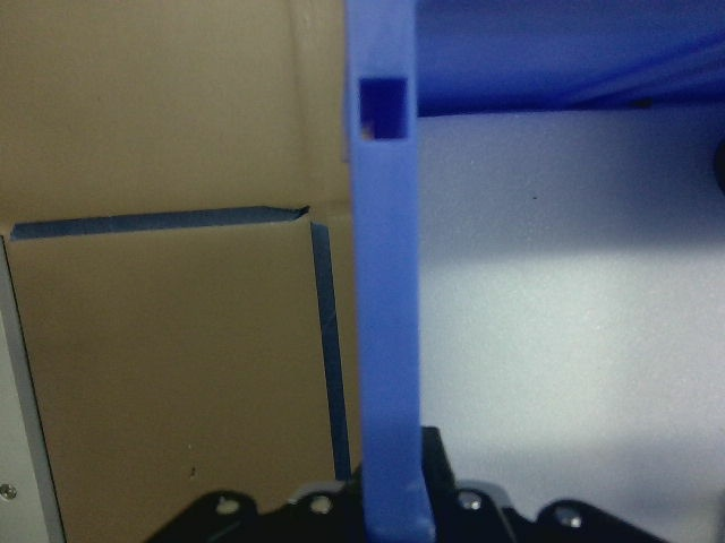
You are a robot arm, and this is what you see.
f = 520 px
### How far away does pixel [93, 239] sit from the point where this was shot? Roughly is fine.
31 cm

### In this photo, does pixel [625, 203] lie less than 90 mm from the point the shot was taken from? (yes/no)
no

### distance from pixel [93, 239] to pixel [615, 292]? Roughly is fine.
28 cm

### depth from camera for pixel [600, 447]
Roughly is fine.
22 cm

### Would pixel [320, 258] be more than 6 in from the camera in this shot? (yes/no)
yes

